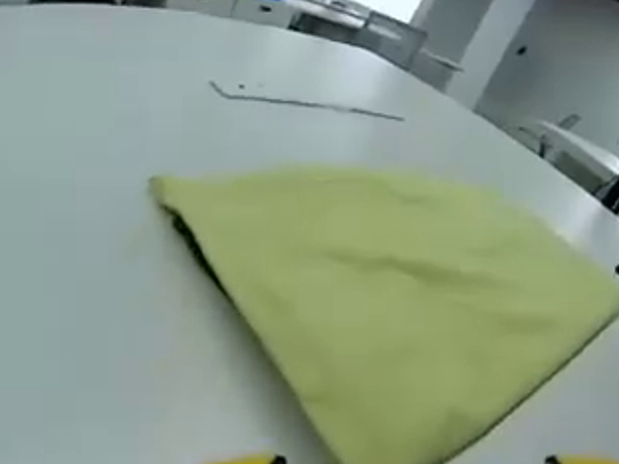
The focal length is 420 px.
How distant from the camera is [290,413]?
148 millimetres

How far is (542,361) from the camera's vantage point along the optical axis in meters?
0.21

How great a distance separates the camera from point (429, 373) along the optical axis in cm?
18.2

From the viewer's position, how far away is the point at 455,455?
148mm

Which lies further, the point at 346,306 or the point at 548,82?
the point at 548,82

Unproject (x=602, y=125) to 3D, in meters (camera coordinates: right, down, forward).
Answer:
(3.345, -1.397, 3.966)

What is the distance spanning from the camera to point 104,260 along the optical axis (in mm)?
184

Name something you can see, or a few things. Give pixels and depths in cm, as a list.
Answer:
- folded yellow garment (389, 296): 22.2 cm

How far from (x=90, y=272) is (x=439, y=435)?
17.1 cm

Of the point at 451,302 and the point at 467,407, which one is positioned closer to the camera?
the point at 467,407

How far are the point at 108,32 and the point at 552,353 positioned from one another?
694mm

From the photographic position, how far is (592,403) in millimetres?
197

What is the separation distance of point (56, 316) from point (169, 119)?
225 mm

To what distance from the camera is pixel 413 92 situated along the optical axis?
84.9 cm

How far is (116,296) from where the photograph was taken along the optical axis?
0.555ft

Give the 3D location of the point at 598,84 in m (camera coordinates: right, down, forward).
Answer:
(3.299, -1.933, 3.933)

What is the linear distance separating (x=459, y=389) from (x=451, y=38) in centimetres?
477.9

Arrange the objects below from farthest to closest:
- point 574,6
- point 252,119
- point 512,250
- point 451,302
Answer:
point 574,6
point 252,119
point 512,250
point 451,302
